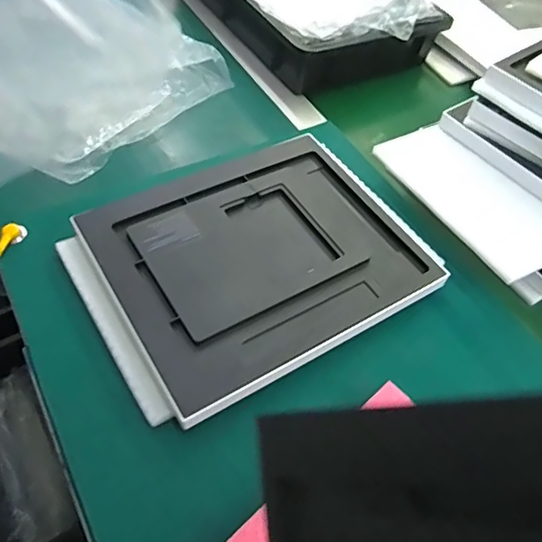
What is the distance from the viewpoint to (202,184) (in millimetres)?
577

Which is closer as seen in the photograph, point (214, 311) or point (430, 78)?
point (214, 311)

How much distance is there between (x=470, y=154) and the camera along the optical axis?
61.4 cm

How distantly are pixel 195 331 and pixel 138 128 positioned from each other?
0.323m

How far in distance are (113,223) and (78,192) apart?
98mm

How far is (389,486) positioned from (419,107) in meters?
0.710

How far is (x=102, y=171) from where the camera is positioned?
622 mm

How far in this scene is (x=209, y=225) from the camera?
54.6 centimetres

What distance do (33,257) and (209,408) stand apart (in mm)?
252

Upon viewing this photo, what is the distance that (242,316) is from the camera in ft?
1.584

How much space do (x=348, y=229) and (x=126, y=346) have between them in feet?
0.849

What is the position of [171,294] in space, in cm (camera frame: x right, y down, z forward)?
(-9.3, 2.2, 49.2)

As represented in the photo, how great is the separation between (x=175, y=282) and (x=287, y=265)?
0.363 feet

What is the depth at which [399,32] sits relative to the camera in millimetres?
716

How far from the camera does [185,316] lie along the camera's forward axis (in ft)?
1.566

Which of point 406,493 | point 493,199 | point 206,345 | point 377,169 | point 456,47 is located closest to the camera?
point 406,493

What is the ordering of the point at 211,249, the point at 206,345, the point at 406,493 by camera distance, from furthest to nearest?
the point at 211,249 → the point at 206,345 → the point at 406,493

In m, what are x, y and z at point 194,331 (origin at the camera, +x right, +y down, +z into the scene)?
(-0.068, 0.054, 0.468)

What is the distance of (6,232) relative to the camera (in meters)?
0.544

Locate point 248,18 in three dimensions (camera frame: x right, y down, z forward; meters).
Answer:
(-0.036, -0.394, 0.825)

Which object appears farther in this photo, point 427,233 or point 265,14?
point 265,14

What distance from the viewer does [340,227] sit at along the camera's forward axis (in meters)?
0.568
